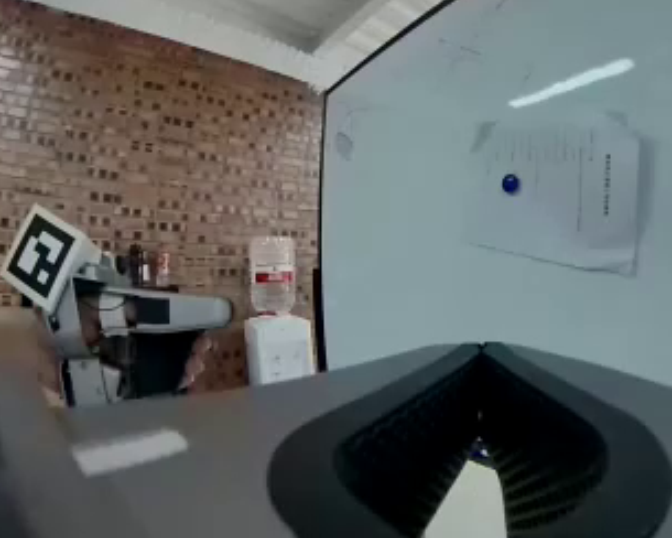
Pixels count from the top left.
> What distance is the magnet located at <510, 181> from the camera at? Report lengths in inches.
17.3 inches
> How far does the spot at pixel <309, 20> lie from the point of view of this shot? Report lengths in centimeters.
201.3 centimeters
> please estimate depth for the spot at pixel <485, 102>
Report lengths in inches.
18.1 inches
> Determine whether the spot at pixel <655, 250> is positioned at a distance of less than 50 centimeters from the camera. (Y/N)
Y
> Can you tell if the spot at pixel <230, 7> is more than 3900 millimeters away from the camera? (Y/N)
N
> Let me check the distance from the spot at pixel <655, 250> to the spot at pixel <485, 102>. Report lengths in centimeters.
35.7 centimeters
